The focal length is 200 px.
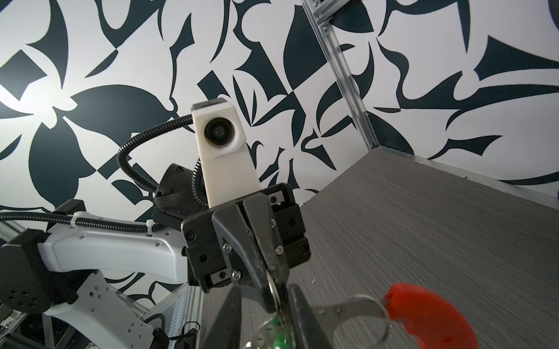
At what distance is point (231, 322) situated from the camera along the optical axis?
0.242ft

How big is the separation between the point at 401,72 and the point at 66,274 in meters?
0.694

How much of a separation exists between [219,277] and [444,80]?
0.483m

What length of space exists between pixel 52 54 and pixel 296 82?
0.596 metres

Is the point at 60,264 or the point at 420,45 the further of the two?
the point at 420,45

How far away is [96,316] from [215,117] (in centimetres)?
40.0

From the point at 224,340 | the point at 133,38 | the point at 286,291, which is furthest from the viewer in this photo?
the point at 133,38

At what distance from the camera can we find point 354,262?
42.8 centimetres

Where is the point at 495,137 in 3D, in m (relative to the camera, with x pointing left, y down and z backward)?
(-0.375, -0.060, -0.377)

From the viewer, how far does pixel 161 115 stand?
535 mm

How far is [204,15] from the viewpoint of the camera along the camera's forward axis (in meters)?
0.498

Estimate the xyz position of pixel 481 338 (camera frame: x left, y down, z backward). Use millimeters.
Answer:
(-254, 194, -268)

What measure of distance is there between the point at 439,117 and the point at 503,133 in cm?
10.4

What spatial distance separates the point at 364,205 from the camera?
525 millimetres

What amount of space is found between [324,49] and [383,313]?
63.4 cm

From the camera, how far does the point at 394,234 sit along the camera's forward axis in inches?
16.86

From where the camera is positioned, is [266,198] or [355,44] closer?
[266,198]

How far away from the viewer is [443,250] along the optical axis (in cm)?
36.0

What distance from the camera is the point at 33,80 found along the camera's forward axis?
0.440m

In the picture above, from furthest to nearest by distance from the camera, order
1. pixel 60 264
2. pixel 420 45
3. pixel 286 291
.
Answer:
pixel 420 45, pixel 60 264, pixel 286 291

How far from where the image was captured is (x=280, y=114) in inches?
24.40

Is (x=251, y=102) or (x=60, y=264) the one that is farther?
(x=251, y=102)

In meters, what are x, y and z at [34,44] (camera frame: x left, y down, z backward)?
(0.551, -0.275, -0.424)
